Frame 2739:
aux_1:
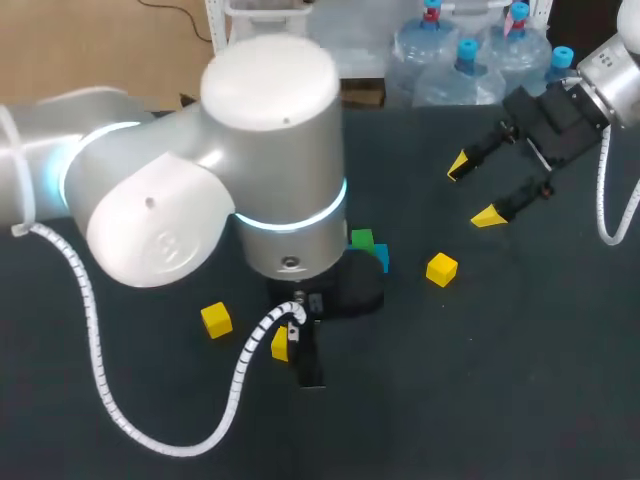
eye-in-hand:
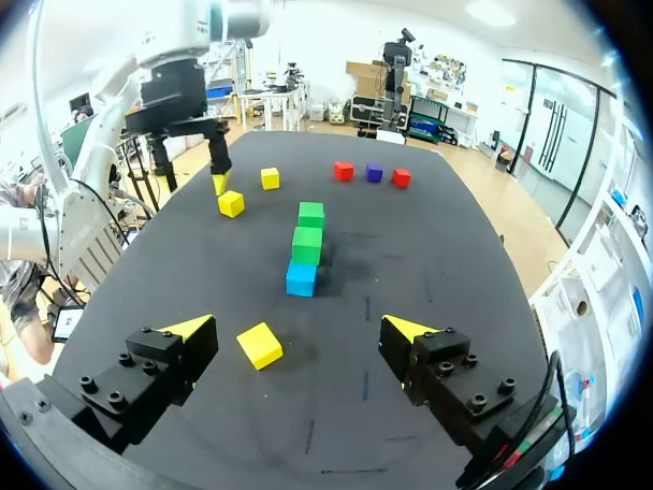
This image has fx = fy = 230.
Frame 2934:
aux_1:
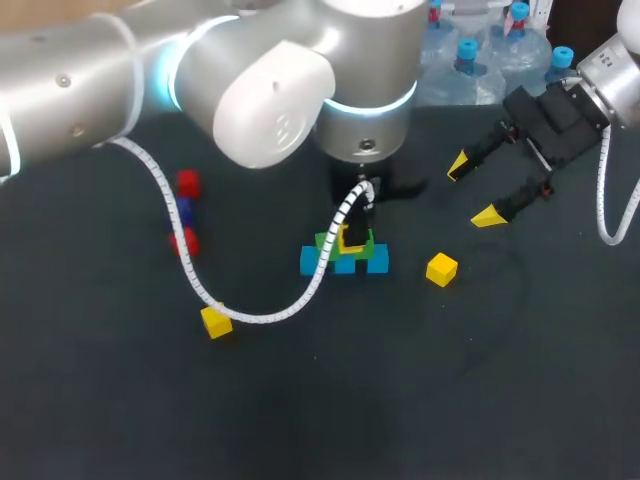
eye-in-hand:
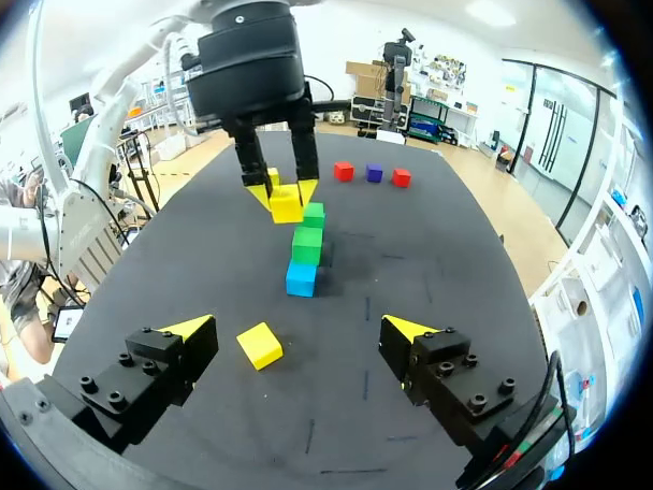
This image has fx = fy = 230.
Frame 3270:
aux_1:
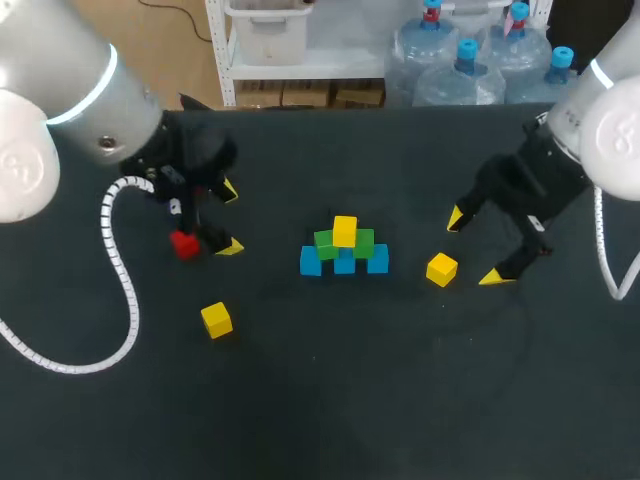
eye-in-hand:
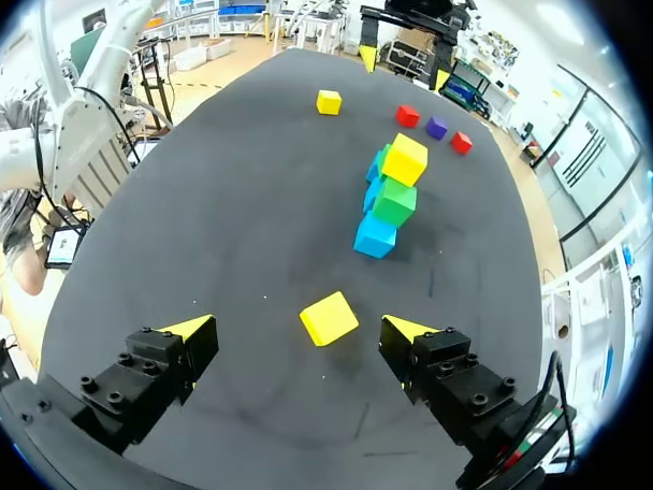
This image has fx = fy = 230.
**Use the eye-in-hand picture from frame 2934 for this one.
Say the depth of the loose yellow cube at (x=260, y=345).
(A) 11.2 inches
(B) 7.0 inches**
B

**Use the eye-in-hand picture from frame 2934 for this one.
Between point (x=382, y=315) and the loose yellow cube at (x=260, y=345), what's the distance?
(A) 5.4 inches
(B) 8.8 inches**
A

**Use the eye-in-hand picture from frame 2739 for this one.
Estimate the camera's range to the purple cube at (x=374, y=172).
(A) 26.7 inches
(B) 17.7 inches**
B

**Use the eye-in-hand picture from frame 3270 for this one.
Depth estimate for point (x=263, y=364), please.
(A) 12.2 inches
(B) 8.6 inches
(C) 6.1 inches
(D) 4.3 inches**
C

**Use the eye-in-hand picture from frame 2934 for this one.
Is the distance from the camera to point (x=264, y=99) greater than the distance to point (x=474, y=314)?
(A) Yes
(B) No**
B

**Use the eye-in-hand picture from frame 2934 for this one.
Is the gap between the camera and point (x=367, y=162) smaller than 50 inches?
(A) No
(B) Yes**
B

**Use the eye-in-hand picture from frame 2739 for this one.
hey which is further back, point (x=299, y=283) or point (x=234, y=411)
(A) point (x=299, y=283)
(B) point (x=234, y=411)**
A

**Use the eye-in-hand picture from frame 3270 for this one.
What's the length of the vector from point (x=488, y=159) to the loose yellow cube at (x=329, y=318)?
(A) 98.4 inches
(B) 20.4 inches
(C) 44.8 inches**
B

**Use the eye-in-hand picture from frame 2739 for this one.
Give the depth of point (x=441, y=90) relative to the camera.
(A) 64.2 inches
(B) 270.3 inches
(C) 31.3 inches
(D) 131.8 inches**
D

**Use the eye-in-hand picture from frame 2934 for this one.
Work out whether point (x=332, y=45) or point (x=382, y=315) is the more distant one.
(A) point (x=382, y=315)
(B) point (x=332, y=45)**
B

